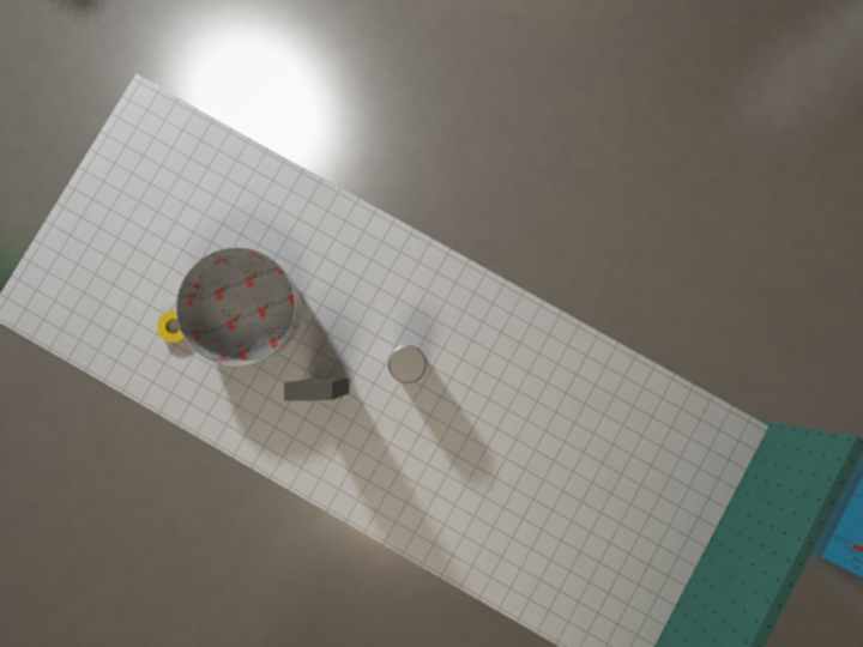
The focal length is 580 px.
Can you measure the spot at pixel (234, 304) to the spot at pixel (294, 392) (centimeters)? 32 cm
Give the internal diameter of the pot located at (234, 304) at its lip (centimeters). 23 cm
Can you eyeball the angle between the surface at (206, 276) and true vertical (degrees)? 7°
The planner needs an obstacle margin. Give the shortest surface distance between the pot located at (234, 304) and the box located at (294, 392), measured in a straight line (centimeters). 7 cm
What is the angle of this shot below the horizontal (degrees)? 86°
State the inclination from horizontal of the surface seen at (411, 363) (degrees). 0°
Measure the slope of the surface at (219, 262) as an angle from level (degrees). 84°
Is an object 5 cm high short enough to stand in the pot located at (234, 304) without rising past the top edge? yes
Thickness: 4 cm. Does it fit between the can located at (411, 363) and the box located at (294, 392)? yes
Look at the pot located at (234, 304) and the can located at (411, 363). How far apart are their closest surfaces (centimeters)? 20 cm
